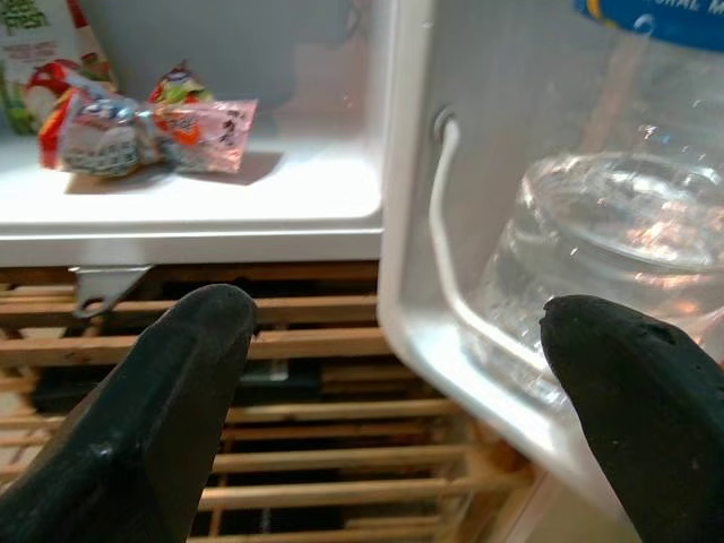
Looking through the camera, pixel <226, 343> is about 8.4 centimeters away.
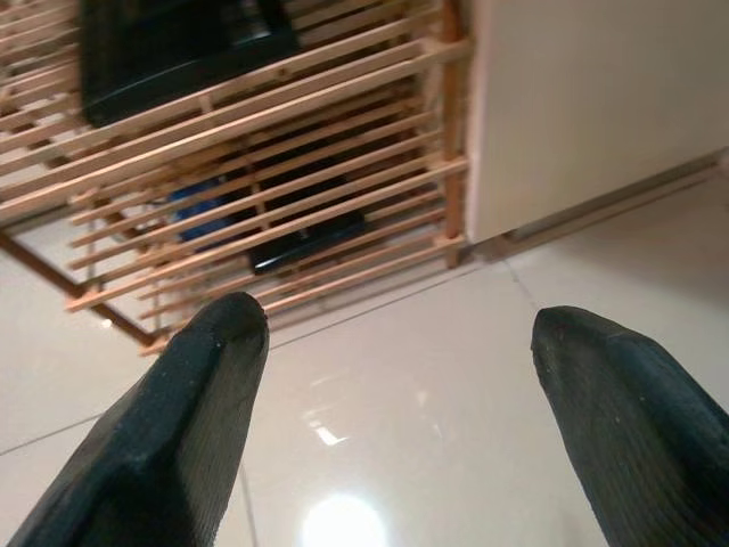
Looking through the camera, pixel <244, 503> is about 74.4 centimeters away.
